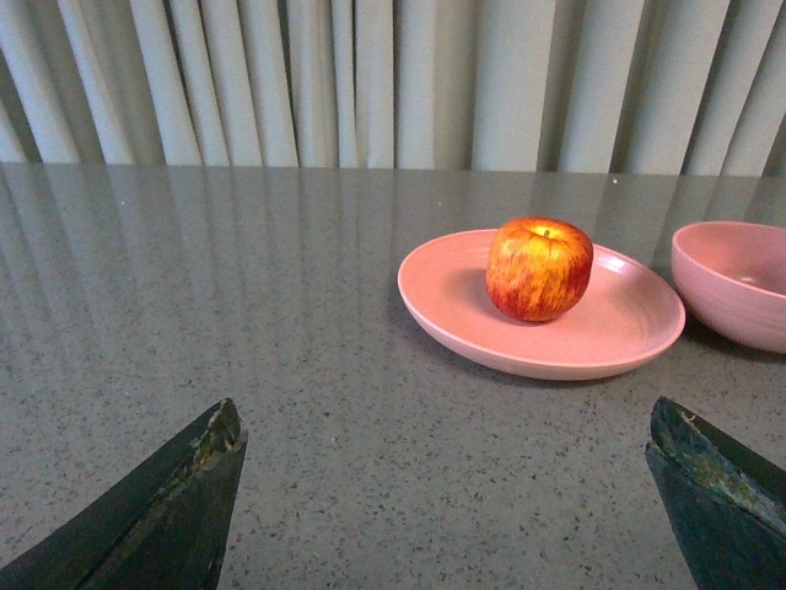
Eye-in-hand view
To move the apple toward the frame edge it is already nearest, should the wrist yaw right or left?
(A) right (B) left
-> B
To shove the bowl located at (727, 263) toward the middle of the image, which side of it do you press on, right or left?
(A) left (B) right
-> B
Starting from the centre of the picture, which direction leads toward the apple, left or right?
(A) right (B) left
-> A
